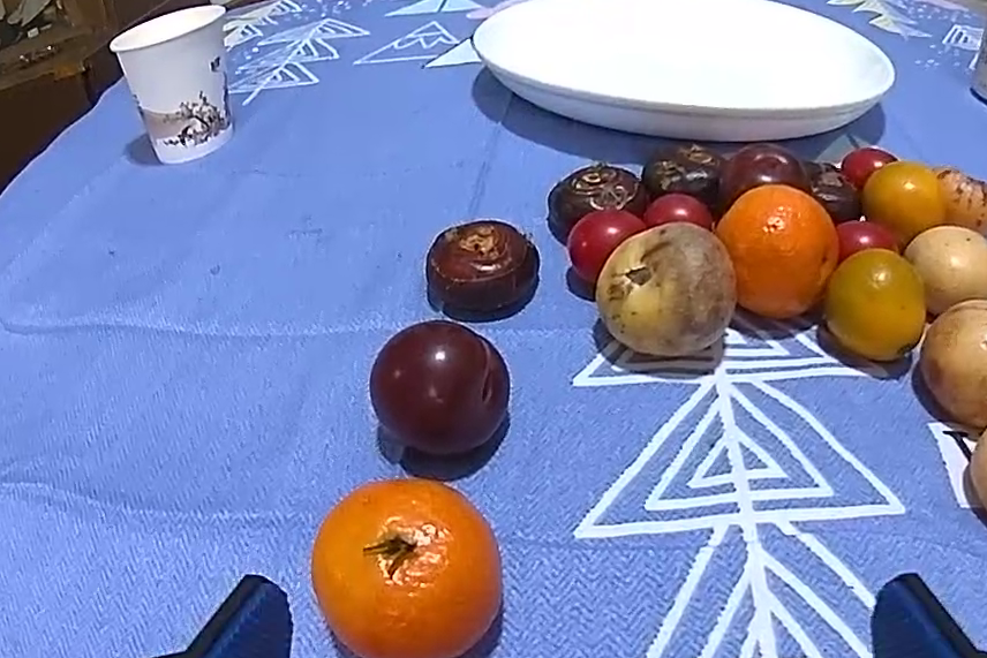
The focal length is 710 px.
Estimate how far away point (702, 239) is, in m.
0.22
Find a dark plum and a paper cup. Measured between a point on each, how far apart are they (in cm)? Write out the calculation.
Dark plum: at (438, 388), depth: about 18.9 cm
Paper cup: at (173, 83), depth: about 33.0 cm
Offset across the image: about 26.0 cm
Depth offset = 33.0 - 18.9 = 14.1 cm
Straight-line distance = sqrt(offset across the image^2 + depth offset^2) = sqrt(26.0^2 + 14.1^2) = 29.6 cm
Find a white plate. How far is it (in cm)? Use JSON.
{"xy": [684, 60], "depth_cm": 43.9}
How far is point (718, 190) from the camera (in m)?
0.29
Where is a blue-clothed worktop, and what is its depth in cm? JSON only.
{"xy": [15, 342], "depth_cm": 24.4}
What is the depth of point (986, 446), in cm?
18.6
